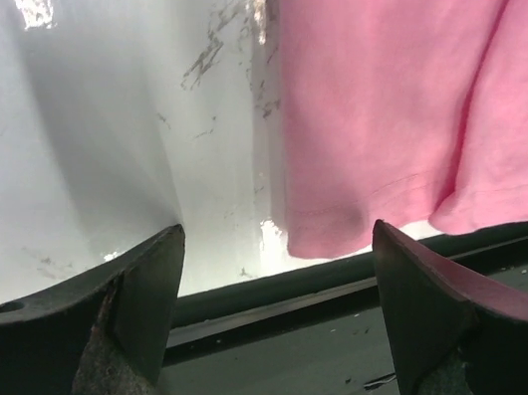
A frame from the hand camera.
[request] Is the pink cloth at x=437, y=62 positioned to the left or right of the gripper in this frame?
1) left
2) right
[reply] 2
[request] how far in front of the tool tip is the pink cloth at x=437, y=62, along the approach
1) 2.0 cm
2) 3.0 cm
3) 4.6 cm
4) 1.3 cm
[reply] 3
